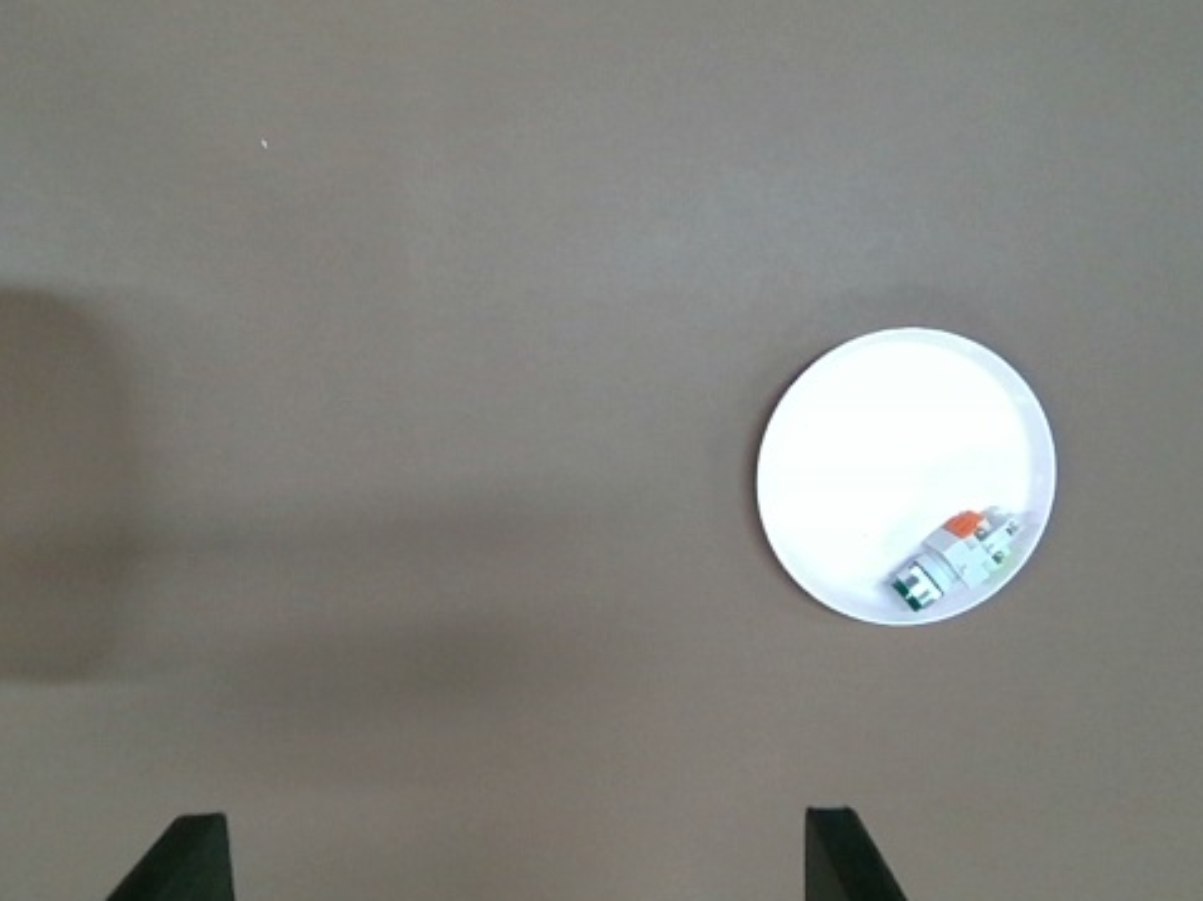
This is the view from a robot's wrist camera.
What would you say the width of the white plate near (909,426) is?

Something like 18.4 centimeters.

